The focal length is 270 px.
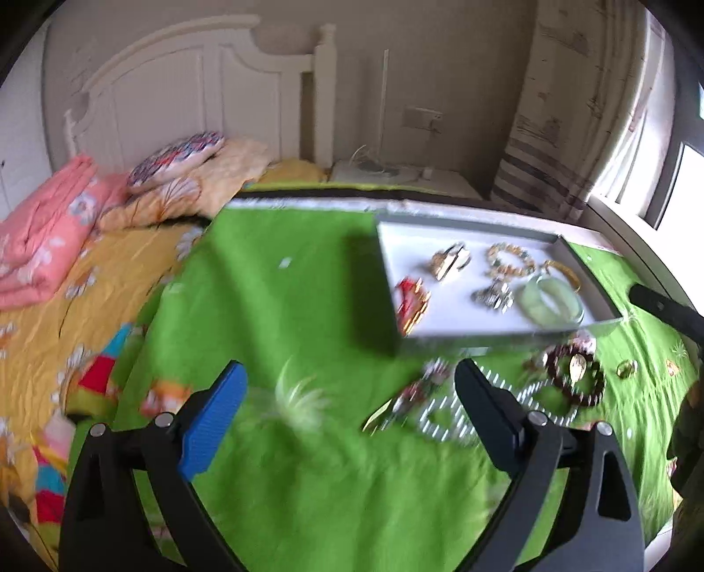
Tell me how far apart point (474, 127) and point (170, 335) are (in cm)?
114.4

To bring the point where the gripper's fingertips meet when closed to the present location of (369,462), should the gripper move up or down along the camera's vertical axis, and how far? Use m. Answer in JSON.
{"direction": "down", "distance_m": 0.068}

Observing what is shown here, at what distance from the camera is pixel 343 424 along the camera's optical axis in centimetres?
15.6

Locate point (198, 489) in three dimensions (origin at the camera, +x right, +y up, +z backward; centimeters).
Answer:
(-9.2, -12.1, -11.1)

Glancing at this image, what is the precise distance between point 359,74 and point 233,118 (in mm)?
497

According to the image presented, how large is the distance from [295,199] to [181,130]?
0.926 metres

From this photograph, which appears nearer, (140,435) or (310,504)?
(140,435)

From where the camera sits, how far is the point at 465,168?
3.194 ft

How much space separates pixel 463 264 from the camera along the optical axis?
0.257m

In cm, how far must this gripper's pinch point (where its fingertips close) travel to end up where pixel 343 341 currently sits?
7.4

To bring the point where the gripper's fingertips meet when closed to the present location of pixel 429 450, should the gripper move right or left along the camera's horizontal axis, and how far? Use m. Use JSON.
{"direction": "right", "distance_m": 0.050}

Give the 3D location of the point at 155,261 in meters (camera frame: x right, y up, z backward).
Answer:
(-0.455, 0.065, -0.510)

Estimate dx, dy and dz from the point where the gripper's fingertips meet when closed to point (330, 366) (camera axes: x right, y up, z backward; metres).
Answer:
(-0.014, -0.020, -0.057)

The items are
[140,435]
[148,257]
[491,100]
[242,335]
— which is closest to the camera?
[140,435]

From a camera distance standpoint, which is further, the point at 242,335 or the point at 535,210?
the point at 535,210

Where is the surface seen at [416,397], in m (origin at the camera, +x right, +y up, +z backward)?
(0.043, -0.072, -0.167)

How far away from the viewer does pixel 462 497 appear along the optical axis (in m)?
0.119

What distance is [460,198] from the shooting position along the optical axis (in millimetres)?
423

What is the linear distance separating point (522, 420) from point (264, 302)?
0.676 ft

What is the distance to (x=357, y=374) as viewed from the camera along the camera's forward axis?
0.184 meters

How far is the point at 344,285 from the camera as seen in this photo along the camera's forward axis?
24.9cm

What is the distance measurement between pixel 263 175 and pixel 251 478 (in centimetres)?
87.1

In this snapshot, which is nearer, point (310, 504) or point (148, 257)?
point (310, 504)

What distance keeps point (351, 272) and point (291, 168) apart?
74.9 centimetres

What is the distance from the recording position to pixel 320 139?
2.901 ft

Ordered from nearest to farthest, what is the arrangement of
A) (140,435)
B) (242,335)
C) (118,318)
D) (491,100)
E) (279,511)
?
1. (140,435)
2. (279,511)
3. (242,335)
4. (118,318)
5. (491,100)

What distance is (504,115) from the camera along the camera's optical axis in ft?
2.590
